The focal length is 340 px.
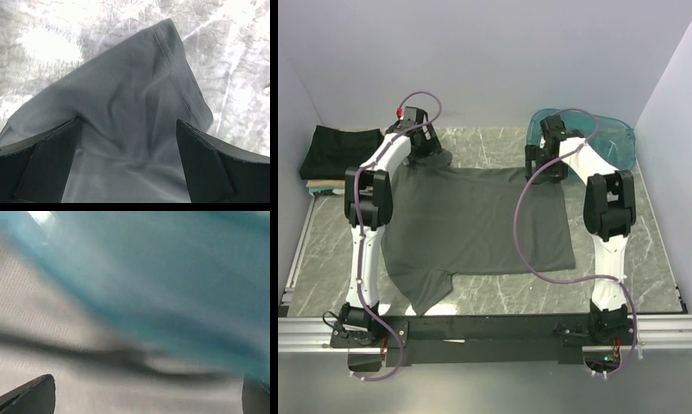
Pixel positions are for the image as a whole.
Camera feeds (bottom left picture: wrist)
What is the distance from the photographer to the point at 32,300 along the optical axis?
17.6 centimetres

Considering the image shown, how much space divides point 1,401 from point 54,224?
8.4 centimetres

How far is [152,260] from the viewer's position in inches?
6.22

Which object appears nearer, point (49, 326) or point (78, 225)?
point (78, 225)

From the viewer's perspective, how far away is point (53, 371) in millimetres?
193

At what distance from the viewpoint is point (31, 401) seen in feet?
0.401

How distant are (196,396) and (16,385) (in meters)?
0.105

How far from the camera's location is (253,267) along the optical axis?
0.151 metres

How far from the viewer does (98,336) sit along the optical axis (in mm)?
179

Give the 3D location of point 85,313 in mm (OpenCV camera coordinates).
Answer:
(-25, 1, 175)

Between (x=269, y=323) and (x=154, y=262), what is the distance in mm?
63

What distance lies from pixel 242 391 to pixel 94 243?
0.093 m

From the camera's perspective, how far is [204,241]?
0.151 metres

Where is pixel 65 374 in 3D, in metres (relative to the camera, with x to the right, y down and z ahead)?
(-0.039, 0.035, 0.192)

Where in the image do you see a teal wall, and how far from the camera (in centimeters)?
[204, 264], 15.5 centimeters

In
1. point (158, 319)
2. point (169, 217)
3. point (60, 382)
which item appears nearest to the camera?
point (169, 217)

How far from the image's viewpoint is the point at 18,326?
18.4 centimetres

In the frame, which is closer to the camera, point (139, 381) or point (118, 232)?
point (118, 232)
